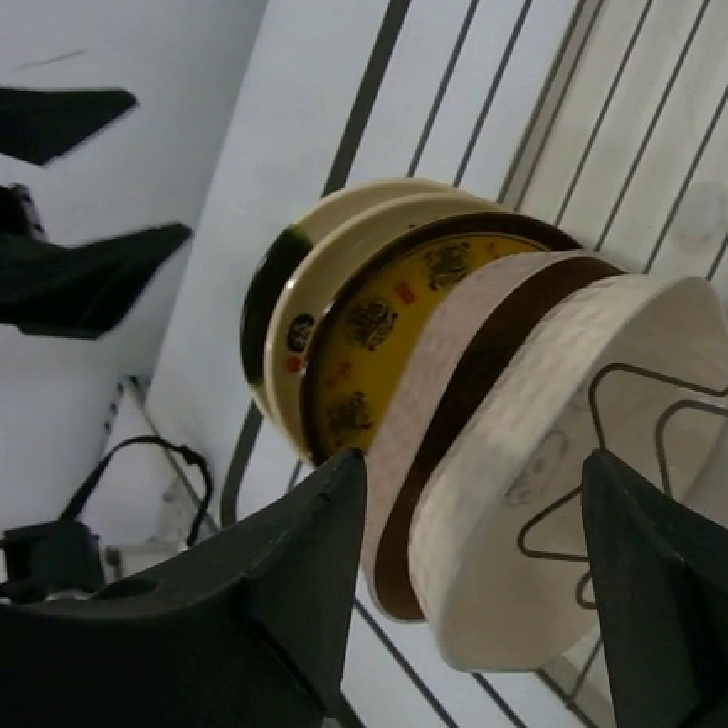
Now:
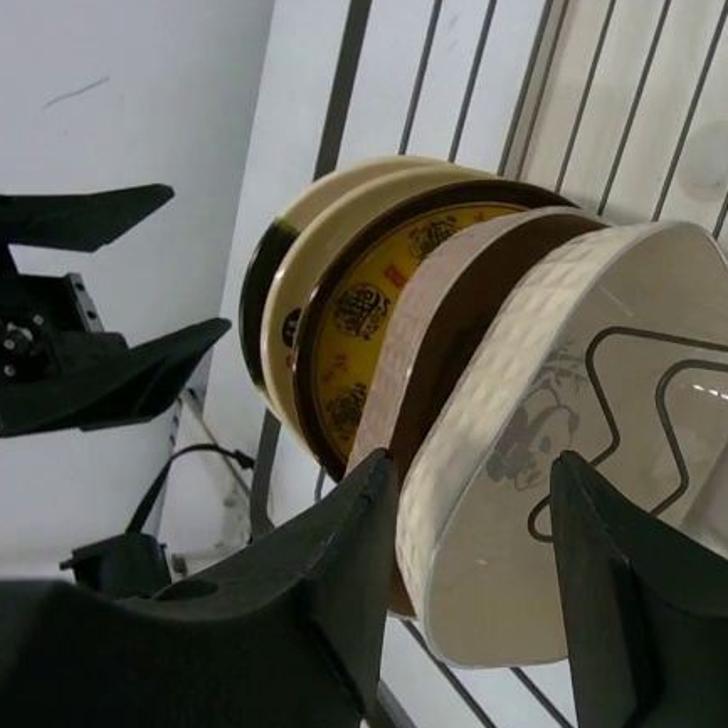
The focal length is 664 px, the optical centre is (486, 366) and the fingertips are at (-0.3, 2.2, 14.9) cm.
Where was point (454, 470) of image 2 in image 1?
[482, 484]
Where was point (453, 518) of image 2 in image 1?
[479, 529]
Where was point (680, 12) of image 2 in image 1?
[686, 82]
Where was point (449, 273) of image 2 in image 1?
[486, 300]
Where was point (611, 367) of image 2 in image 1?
[608, 399]
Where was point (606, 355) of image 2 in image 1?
[606, 388]
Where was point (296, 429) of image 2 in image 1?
[292, 431]
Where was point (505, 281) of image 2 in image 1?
[533, 313]
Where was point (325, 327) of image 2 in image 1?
[335, 335]
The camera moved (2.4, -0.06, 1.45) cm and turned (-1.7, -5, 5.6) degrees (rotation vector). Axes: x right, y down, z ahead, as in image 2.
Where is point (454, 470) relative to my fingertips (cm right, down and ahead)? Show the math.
In image 1: (482, 484)
Lens distortion: small
Corrected for the turn = (482, 484) rotated by (1.7, 5, -5.6) degrees = (550, 461)
Disparity in x = 550 − 454 = 96 px
Pixels from centre = 550 − 486 = 64 px
Depth = (focal length × move right − pixels from centre × move ahead) / disparity = (664 × 2.4 − 64 × 1.45) / 96 = (1593.6 − 92.8) / 96 = 1500.8 / 96 = 15.6 cm
Right of the camera = (x − centre x) × depth / focal length = (454 − 486) × 15.6 / 664 = -0.8 cm
Down from the camera = (y − centre y) × depth / focal length = (470 − 366) × 15.6 / 664 = 2.4 cm
From the fingertips = (right, down, depth) − fingertips = (-0.8, 2.4, 15.6) − (-0.3, 2.2, 14.9) = (-0.5, 0.2, 0.7) cm
Is that point where the fingertips would close? yes
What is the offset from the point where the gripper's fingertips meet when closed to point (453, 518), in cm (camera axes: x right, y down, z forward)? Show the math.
In image 1: (479, 529)
Lens distortion: small
Corrected for the turn = (479, 529) rotated by (1.7, 5, -5.6) degrees = (552, 506)
Disparity in x = 552 − 453 = 99 px
Pixels from centre = 552 − 486 = 66 px
Depth = (focal length × move right − pixels from centre × move ahead) / disparity = (664 × 2.4 − 66 × 1.45) / 99 = (1593.6 − 95.7) / 99 = 1497.9 / 99 = 15.1 cm
Right of the camera = (x − centre x) × depth / focal length = (453 − 486) × 15.1 / 664 = -0.8 cm
Down from the camera = (y − centre y) × depth / focal length = (518 − 366) × 15.1 / 664 = 3.5 cm
From the fingertips = (right, down, depth) − fingertips = (-0.8, 3.5, 15.1) − (-0.3, 2.2, 14.9) = (-0.5, 1.3, 0.2) cm
Is that point where the fingertips would close? maybe
